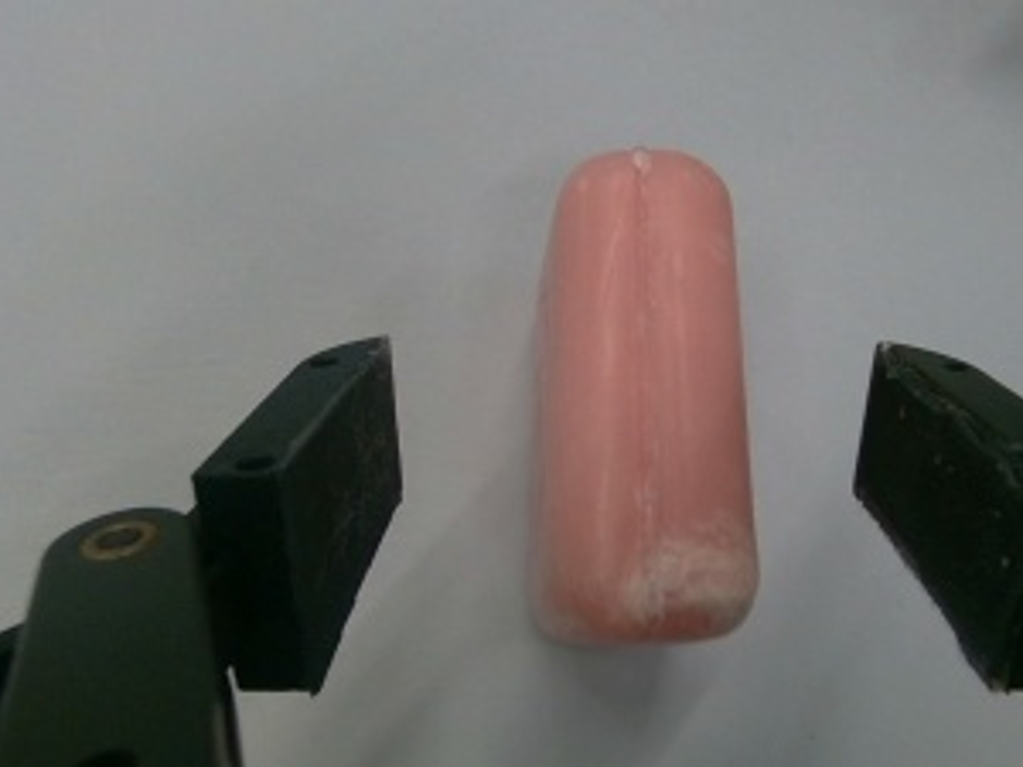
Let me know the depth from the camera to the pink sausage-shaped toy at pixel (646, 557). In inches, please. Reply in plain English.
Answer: In this image, the depth of the pink sausage-shaped toy at pixel (646, 557) is roughly 3.9 inches.
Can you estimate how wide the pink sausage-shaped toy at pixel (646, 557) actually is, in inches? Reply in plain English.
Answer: The pink sausage-shaped toy at pixel (646, 557) measures 1.2 inches across.
